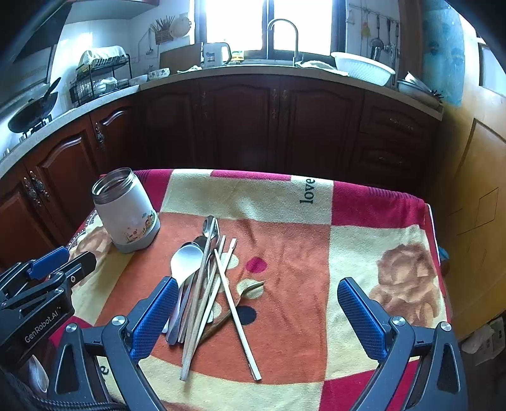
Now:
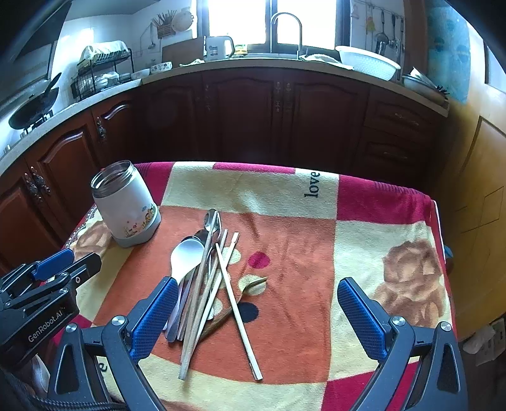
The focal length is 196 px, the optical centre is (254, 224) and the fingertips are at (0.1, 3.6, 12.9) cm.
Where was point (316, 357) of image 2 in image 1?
[313, 357]
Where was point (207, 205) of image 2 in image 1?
[205, 212]
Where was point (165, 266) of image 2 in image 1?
[165, 270]
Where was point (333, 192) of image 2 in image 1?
[327, 198]
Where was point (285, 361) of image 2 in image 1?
[283, 362]
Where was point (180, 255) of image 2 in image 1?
[180, 260]
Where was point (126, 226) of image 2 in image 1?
[126, 232]
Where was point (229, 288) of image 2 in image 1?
[228, 292]
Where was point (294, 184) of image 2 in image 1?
[290, 191]
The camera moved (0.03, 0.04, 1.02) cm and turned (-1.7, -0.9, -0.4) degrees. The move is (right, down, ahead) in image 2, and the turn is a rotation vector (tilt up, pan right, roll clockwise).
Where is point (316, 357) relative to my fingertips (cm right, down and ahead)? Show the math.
In image 1: (313, 357)
Lens distortion: too large to triangulate
Depth by eye ~ 18.4 cm
Right of the camera ~ 7.3 cm
Down from the camera ~ 15.8 cm
From the fingertips = (right, down, depth) - fingertips = (7.3, 15.8, 18.4) - (0.1, 3.6, 12.9) = (7.2, 12.2, 5.5) cm
Between the fingers? no
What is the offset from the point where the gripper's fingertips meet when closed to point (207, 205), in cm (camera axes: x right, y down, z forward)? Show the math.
In image 1: (205, 212)
Lens distortion: small
Without the rotation = (205, 212) rotated by (1.7, 0.9, 0.4) degrees = (208, 206)
Shift in x = 208 - 207 = 1 px, too small to triangulate
Depth by eye ~ 36.0 cm
Right of the camera ~ -9.0 cm
Down from the camera ~ -3.6 cm
From the fingertips = (right, down, depth) - fingertips = (-9.0, -3.6, 36.0) - (0.1, 3.6, 12.9) = (-9.1, -7.2, 23.1) cm
Between the fingers? no
